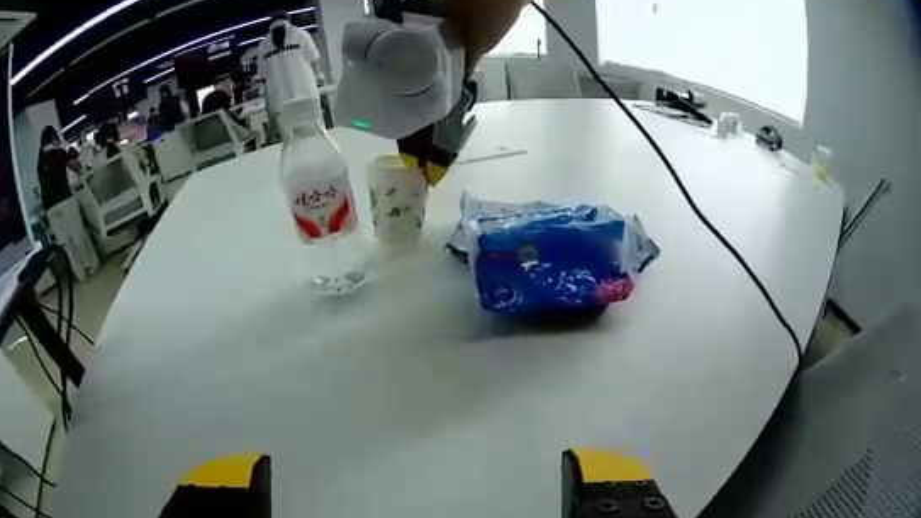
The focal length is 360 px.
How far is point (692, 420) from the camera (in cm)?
17.9
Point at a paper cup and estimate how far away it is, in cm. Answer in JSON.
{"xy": [396, 184], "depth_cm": 33.0}
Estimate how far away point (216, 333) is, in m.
0.30
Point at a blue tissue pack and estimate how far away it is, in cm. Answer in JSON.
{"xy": [543, 259], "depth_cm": 27.7}
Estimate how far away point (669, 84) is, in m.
1.73
